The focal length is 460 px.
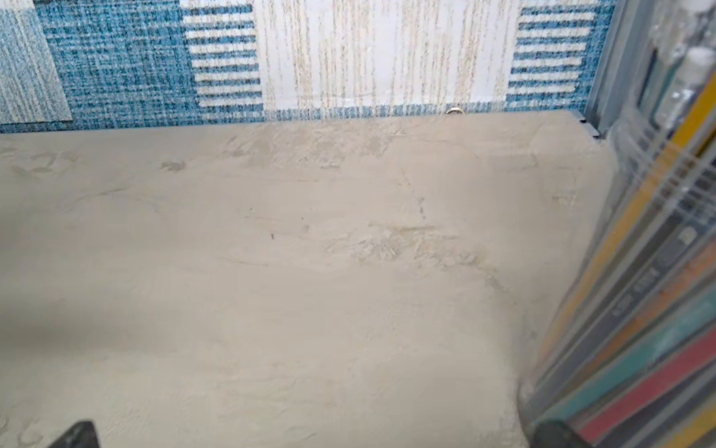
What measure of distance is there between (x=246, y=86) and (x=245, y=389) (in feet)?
1.096

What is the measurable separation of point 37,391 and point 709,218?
295 millimetres

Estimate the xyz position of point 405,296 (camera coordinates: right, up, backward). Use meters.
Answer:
(0.028, -0.041, -0.291)

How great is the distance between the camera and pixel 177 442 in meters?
0.218

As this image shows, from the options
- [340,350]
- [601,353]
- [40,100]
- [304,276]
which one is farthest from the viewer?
[40,100]

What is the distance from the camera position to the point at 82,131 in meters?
0.445

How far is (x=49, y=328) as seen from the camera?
26.4 cm

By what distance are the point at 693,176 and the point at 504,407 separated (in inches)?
5.86

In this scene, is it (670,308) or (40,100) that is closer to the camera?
(670,308)

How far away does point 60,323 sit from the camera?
267mm

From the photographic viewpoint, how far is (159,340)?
260 mm

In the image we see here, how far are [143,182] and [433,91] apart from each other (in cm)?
31.1

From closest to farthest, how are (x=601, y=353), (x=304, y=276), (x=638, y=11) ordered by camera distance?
(x=601, y=353), (x=304, y=276), (x=638, y=11)

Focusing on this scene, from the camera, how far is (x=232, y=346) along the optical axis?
10.19 inches

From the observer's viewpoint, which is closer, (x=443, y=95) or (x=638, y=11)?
(x=638, y=11)

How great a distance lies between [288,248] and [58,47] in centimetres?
34.2

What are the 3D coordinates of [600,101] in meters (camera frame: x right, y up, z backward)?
(0.247, 0.119, -0.490)

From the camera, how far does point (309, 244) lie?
32.5 cm

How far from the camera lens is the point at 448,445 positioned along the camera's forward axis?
0.735ft

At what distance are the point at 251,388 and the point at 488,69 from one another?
0.394 meters

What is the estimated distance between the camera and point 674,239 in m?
0.137

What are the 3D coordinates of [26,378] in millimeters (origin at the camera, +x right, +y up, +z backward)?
(-182, -78, -240)

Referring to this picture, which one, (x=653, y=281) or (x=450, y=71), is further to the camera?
(x=450, y=71)
